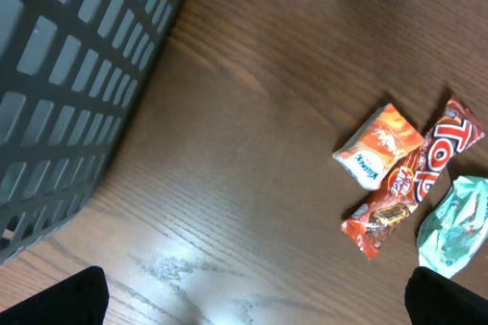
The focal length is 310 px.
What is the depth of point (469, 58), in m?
0.326
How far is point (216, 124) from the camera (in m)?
0.328
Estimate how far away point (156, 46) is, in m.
0.293
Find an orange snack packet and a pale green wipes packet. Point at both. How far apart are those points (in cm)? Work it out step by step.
Orange snack packet: pixel (386, 137), depth ≈ 29.5 cm
Pale green wipes packet: pixel (457, 227), depth ≈ 30.5 cm
Gap across the image ≈ 11.5 cm
Depth gap = 30.5 - 29.5 = 1.0 cm
Straight-line distance = √(gap across the image² + depth gap²) = √(11.5² + 1.0²) = 11.5 cm
